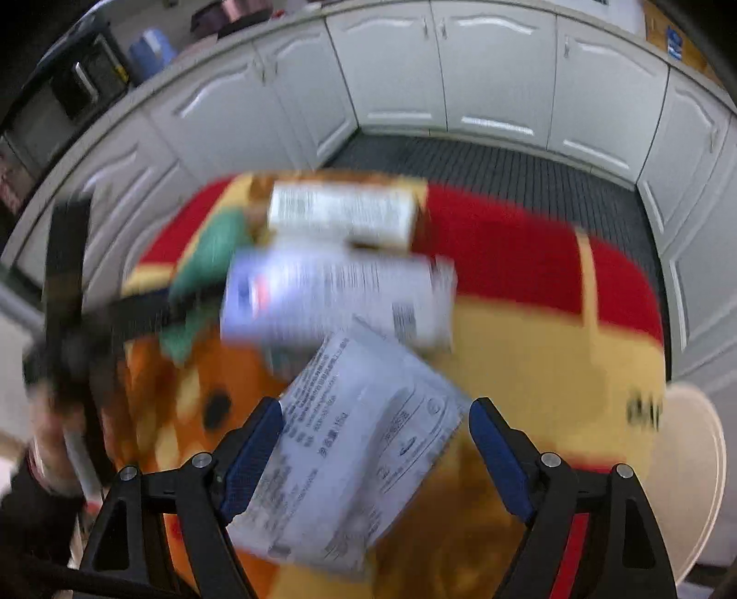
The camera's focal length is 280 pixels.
Which one is deeper in the image, the spot at pixel [481, 121] or the spot at pixel [236, 292]?
The spot at pixel [481, 121] is further away.
Between the spot at pixel [178, 443] and the spot at pixel [276, 102], what's closest to the camera?
Going with the spot at pixel [178, 443].
How much is the distance from the spot at pixel [178, 443] to the spot at pixel [234, 494] (mm)?
I'd say 158 mm.
Is the spot at pixel [470, 386] more in the foreground than the spot at pixel [234, 494]?
no
If I'm looking through this camera, how far away is the spot at pixel [184, 198] (mm)?
Looks like 591 mm.
What is the direct line distance between the spot at pixel [470, 386] and the spot at pixel [184, 198] (mm)?
My estimate is 808 mm.
Can you estimate how far the spot at pixel [481, 121] is from the spot at pixel [276, 102] (mm)?
roughly 831 mm
